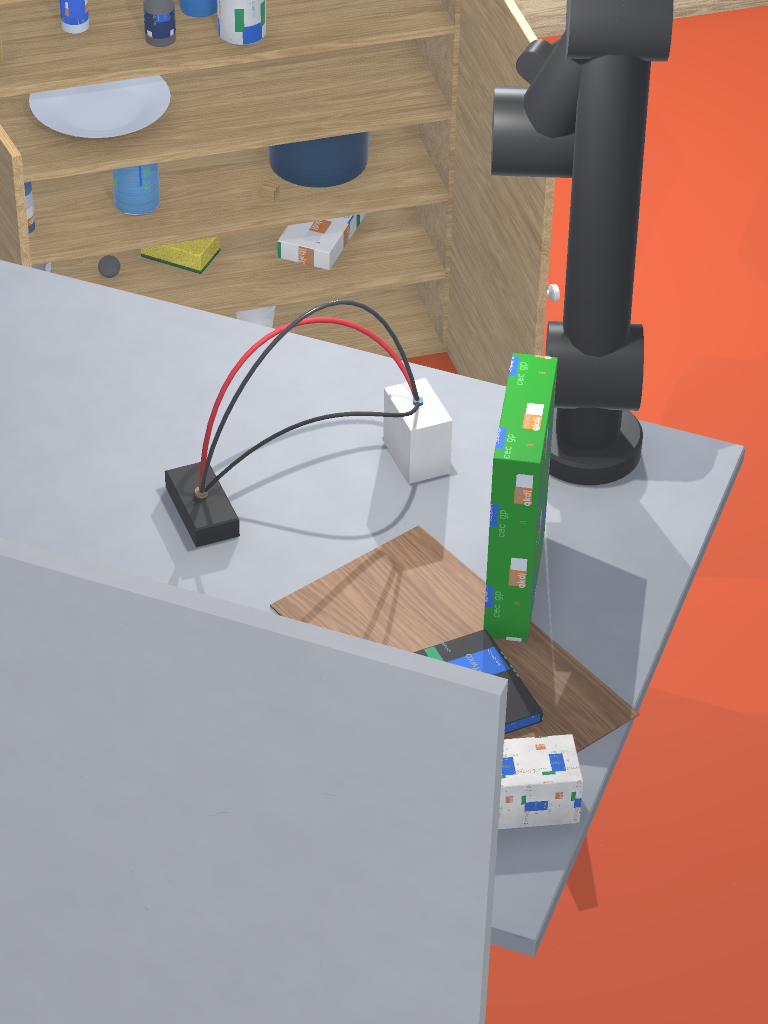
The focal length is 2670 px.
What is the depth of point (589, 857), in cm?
376.1
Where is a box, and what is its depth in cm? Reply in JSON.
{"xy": [519, 496], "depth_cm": 294.3}
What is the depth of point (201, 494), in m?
3.224
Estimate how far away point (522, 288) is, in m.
4.078
